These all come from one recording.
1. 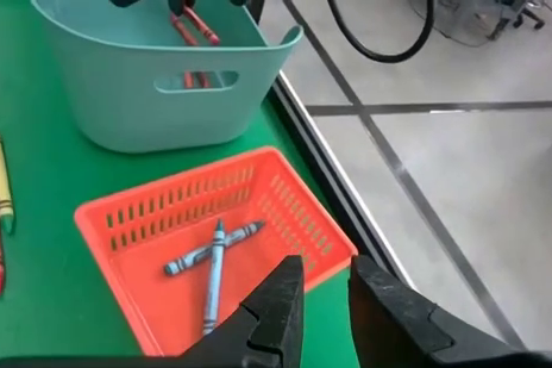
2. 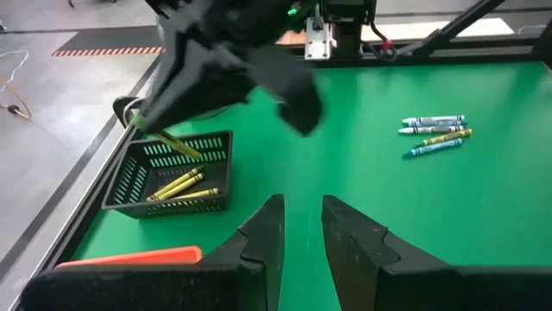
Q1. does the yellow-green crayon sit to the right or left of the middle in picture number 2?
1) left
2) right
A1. 2) right

